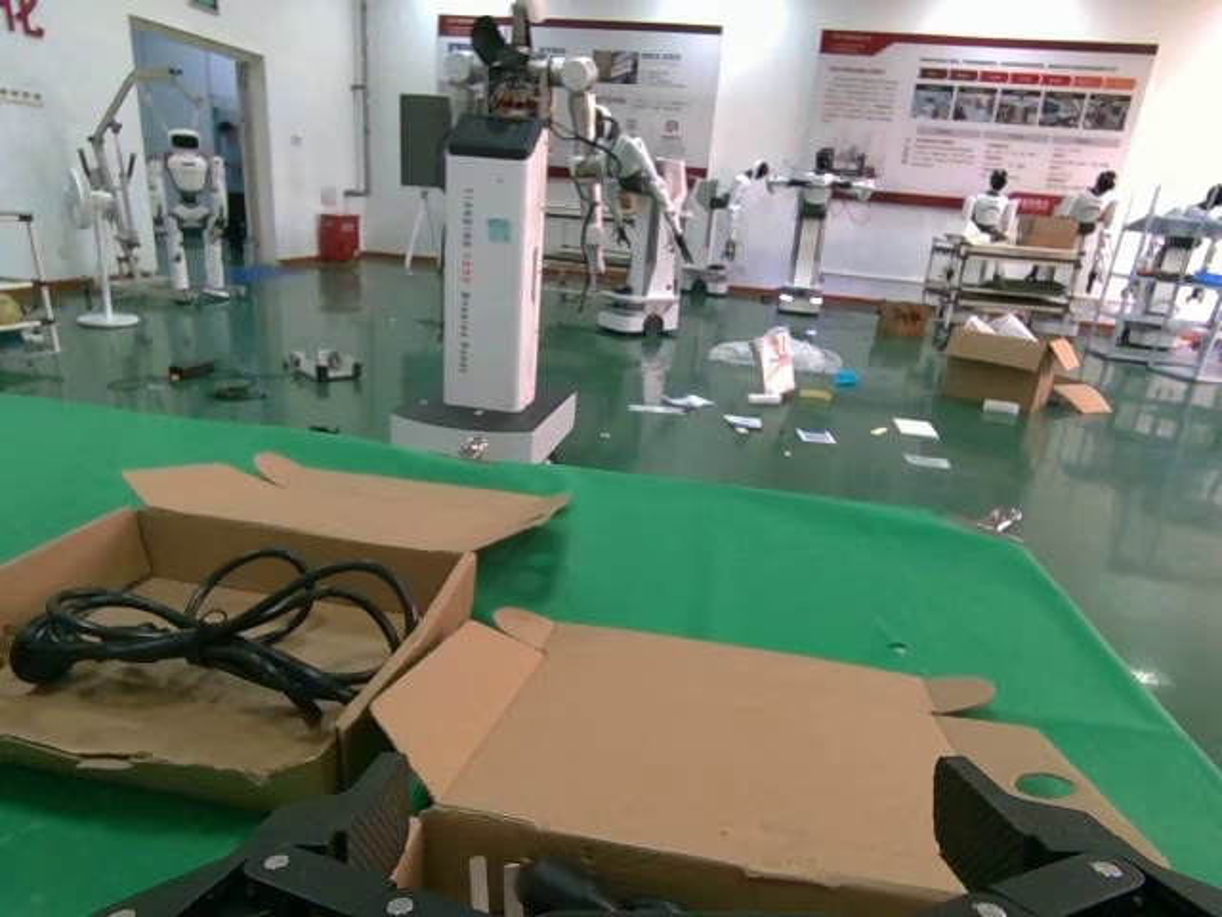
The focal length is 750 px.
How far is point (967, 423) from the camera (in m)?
3.924
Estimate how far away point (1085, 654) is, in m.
0.523
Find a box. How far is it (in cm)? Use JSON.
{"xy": [180, 726], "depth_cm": 38.8}
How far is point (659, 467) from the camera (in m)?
3.019
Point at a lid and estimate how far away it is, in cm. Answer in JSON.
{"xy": [337, 505], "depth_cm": 60.6}
